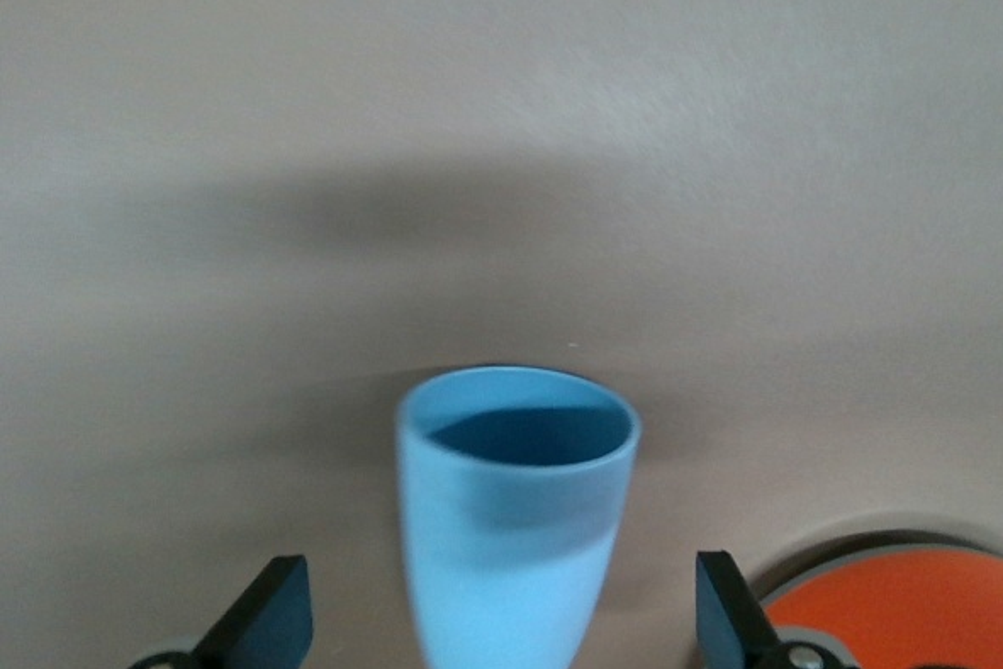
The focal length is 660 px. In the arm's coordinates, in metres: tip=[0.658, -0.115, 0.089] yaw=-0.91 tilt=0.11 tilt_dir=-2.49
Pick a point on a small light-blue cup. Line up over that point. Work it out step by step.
Small light-blue cup: at (518, 500)
Spot straight below the gripper: (509, 502)
Offset right in the picture ≈ 0.003 m
Offset up in the picture ≈ 0.002 m
Picture right, in the arm's axes = (cos(yaw), sin(yaw)) = (cos(-0.91), sin(-0.91)) = (0.614, -0.790)
Picture up, in the arm's axes = (-sin(yaw), cos(yaw)) = (0.790, 0.614)
Move = offset right * picture right + offset up * picture up = 0.003 * (0.614, -0.790) + 0.002 * (0.790, 0.614) = (0.003, -0.001) m
New position = tip + move = (0.658, -0.115) + (0.003, -0.001) = (0.661, -0.116) m
Length of the move = sqrt(0.003^2 + (-0.001)^2) = 0.003 m
Lined up before moving (within 0.02 m)? 0.003 < 0.02, so yes
